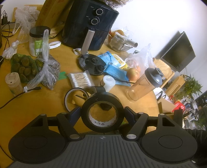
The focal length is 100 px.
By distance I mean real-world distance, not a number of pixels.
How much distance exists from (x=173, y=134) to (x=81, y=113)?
0.387ft

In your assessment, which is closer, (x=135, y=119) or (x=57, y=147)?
(x=57, y=147)

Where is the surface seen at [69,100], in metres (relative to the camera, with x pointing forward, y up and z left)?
(0.275, -0.040, 0.103)

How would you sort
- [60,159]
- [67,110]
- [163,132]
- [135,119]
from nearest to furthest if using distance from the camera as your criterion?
[60,159] → [163,132] → [135,119] → [67,110]

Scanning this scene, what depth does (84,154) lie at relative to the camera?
0.144 ft

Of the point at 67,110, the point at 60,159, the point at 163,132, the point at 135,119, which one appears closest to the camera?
the point at 60,159

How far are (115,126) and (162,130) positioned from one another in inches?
3.39

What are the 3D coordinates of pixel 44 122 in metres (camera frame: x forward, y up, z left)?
(0.072, -0.033, 0.054)

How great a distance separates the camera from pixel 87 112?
0.134 m

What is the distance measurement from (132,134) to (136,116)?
0.049 meters

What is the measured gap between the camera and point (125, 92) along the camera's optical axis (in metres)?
0.371

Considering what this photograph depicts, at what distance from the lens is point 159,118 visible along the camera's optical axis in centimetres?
8.0

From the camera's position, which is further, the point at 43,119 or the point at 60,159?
the point at 43,119

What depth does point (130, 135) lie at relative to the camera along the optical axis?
63 mm

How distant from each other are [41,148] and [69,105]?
23.4 cm

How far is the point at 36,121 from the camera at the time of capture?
7.3 centimetres

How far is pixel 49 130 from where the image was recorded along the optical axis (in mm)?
61

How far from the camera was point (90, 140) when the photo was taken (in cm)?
5.8

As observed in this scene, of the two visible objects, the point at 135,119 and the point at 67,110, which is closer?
the point at 135,119

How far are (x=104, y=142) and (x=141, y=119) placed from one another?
0.164ft

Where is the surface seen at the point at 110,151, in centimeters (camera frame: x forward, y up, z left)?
(4.7, -3.8, -0.4)

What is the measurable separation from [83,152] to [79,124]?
0.207 metres

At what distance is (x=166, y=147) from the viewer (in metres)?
0.042
